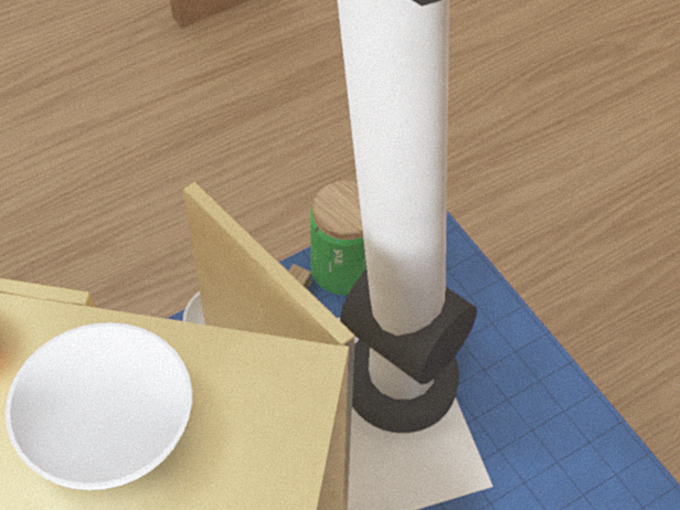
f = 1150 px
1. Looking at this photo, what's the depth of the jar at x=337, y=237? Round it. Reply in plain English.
1.3 m, roughly.
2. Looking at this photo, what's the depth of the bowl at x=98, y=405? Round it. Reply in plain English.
0.9 m, roughly.
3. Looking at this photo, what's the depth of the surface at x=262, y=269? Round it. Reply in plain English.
1.0 m, roughly.
